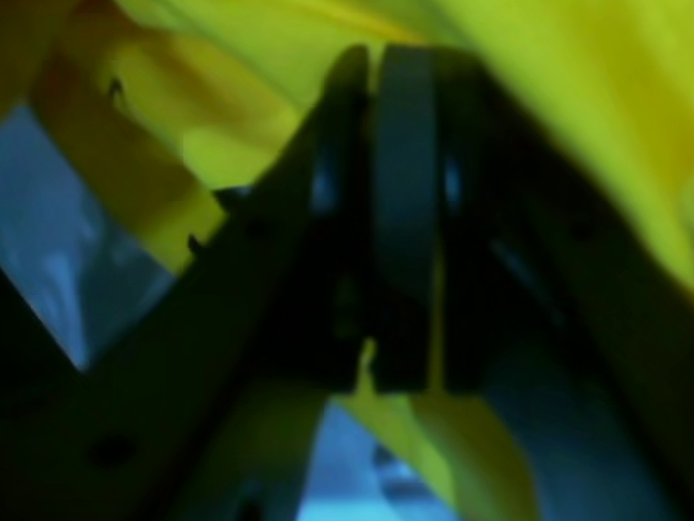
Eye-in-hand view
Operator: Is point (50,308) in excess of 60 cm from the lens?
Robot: nope
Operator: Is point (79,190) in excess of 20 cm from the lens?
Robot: yep
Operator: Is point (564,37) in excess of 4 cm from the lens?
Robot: yep
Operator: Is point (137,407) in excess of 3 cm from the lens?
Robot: yep
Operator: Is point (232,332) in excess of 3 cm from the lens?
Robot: yep
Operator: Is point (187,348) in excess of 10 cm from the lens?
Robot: nope
